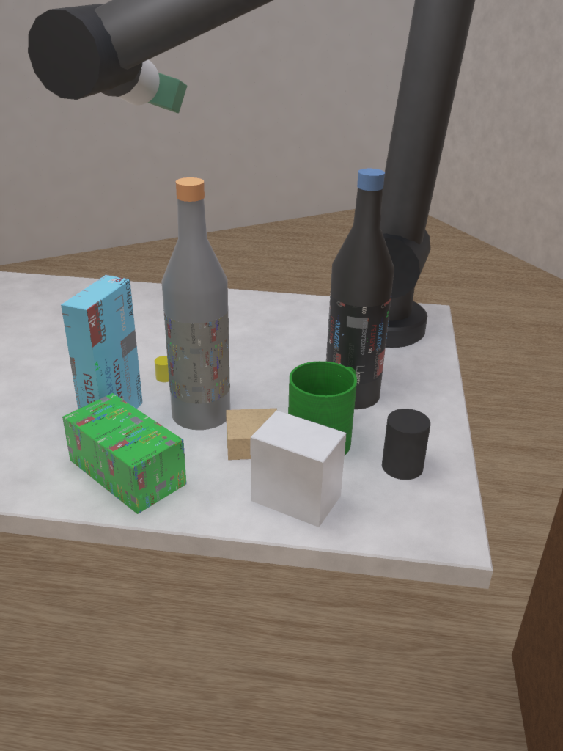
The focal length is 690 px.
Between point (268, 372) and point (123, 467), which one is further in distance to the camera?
point (268, 372)

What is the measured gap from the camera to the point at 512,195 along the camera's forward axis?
3.69 metres

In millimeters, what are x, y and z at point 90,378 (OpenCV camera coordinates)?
(-221, 4, 801)

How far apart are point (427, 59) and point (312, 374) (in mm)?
416

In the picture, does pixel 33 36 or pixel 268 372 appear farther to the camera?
pixel 268 372

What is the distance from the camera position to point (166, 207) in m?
3.81

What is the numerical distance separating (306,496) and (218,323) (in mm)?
228

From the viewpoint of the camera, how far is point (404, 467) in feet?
2.57

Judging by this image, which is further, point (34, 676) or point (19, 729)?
point (34, 676)

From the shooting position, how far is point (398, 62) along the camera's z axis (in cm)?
406.1

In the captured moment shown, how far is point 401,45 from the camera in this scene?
4015mm

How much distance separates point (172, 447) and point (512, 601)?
53.31 inches

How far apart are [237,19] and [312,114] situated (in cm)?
68.2

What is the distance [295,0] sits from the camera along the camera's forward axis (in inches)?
141.82

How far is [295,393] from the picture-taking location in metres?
0.79

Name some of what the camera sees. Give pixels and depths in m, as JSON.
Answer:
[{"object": "box", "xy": [103, 342], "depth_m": 0.795}]

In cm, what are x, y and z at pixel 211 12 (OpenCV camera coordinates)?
(-8.0, -41.4, 79.0)

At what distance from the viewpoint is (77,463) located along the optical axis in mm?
798
